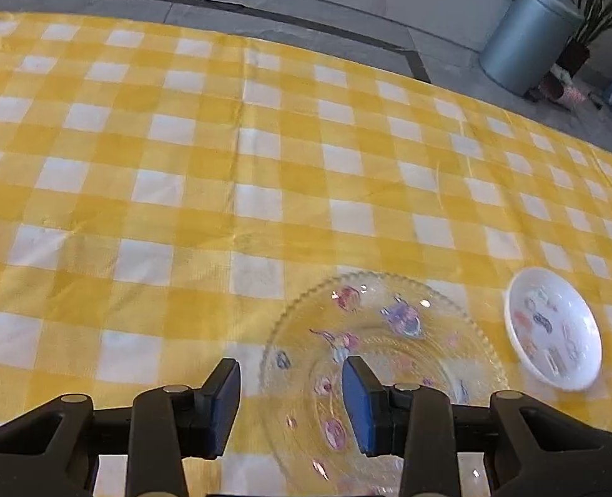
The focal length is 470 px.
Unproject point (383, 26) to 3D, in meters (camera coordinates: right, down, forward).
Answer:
(0.255, -0.725, 1.389)

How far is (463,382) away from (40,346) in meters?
0.220

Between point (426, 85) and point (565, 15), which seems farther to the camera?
point (565, 15)

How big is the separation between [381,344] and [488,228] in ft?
0.482

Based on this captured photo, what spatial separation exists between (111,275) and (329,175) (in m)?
0.157

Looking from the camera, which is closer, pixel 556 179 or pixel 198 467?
pixel 198 467

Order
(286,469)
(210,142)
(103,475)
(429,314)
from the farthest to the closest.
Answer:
(210,142) → (429,314) → (286,469) → (103,475)

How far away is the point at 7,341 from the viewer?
18.3 centimetres

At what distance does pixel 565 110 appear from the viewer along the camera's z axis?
1512mm

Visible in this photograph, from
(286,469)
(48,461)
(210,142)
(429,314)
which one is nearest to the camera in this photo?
(48,461)

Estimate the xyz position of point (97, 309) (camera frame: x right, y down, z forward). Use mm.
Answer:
(-101, 29, 208)

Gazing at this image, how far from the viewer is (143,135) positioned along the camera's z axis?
0.281 metres

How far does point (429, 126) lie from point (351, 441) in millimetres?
278

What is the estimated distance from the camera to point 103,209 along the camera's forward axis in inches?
9.46

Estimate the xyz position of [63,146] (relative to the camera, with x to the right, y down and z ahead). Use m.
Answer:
(-0.150, -0.064, 0.257)

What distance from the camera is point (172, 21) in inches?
41.74

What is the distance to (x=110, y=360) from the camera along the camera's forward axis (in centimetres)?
19.6

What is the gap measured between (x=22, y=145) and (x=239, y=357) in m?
0.188

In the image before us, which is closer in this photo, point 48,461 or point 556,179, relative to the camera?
point 48,461

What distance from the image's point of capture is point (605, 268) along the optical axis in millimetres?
362

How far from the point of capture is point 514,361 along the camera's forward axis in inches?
10.53

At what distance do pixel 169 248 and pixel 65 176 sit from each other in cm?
8.1

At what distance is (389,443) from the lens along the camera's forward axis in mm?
101
